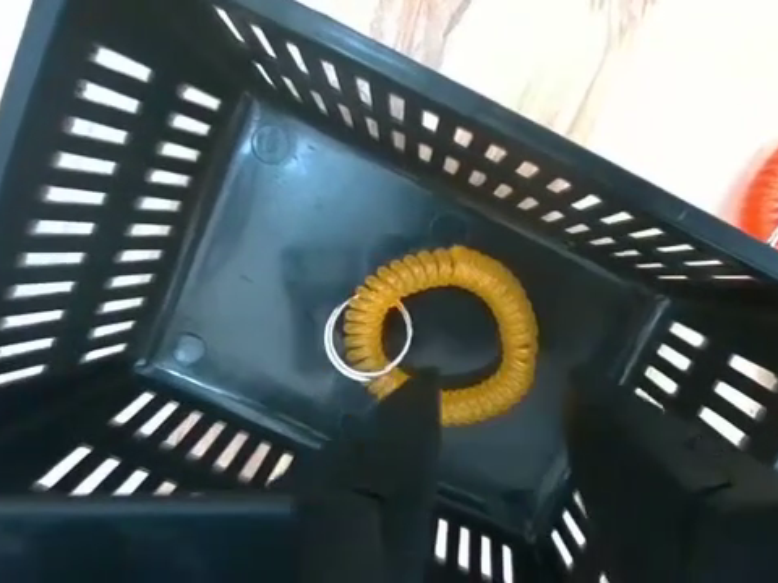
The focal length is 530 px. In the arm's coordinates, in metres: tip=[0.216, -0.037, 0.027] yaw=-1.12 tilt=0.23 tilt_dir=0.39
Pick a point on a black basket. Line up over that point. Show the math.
Black basket: pixel (133, 243)
Where the gripper would land: (493, 346)
Gap right in the picture ≈ -0.089 m
Gap up in the picture ≈ 0.031 m
Picture right, in the arm's axes = (cos(yaw), sin(yaw)) = (cos(-1.12), sin(-1.12)) = (0.436, -0.900)
Picture up, in the arm's axes = (-sin(yaw), cos(yaw)) = (0.900, 0.436)
Move = gap right × picture right + gap up × picture up = -0.089 × (0.436, -0.900) + 0.031 × (0.900, 0.436) = (-0.011, 0.094) m
Target = tip + move = (0.216, -0.037) + (-0.011, 0.094) = (0.205, 0.057) m
Length of the move = √((-0.011)² + 0.094²) = 0.095 m
Lined up before moving (within 0.02 m)? 0.095 ≥ 0.02, so no
